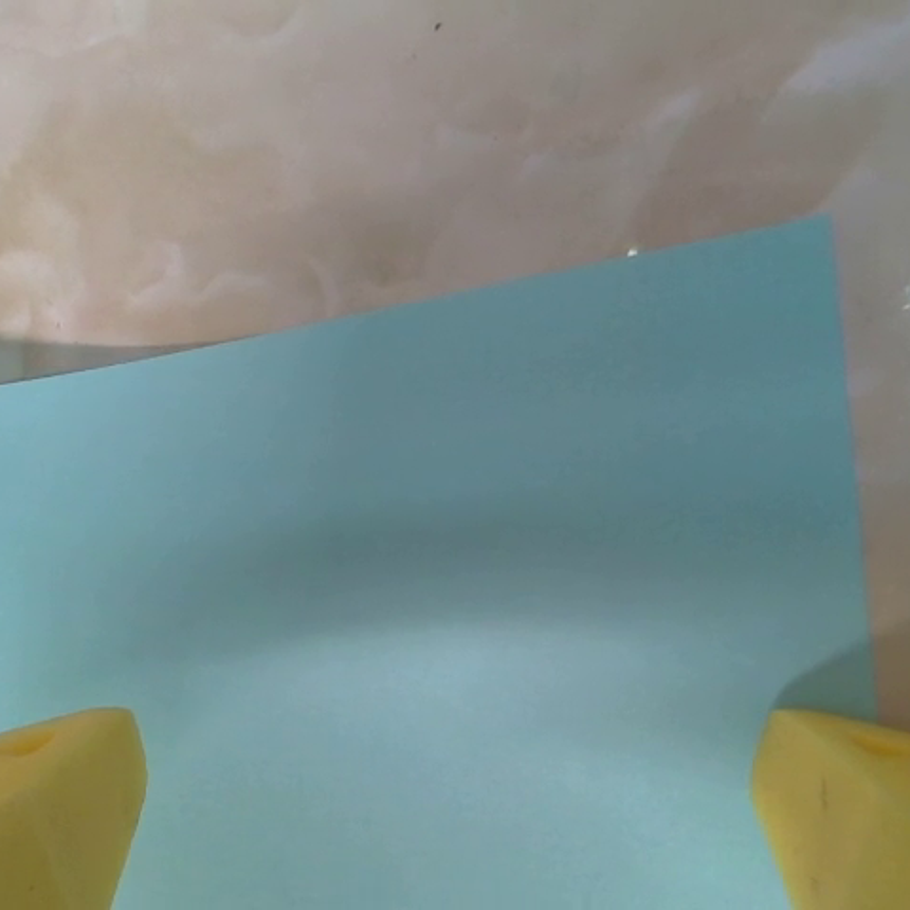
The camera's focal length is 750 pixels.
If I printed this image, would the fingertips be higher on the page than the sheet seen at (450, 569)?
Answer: no
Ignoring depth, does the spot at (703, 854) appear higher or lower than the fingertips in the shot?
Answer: lower
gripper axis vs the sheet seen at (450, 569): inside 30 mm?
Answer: yes
